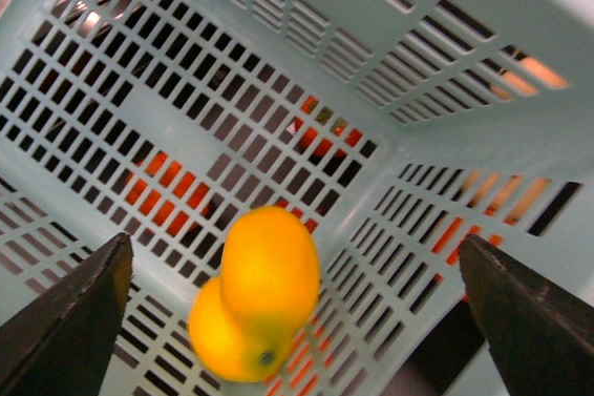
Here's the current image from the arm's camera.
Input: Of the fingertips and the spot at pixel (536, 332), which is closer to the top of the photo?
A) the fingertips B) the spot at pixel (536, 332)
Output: A
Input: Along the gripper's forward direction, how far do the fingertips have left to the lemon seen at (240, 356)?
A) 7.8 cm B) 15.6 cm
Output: A
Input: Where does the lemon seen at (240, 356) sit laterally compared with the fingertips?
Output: 1.8 cm left
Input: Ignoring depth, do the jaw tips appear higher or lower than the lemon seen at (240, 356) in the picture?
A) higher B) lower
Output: A
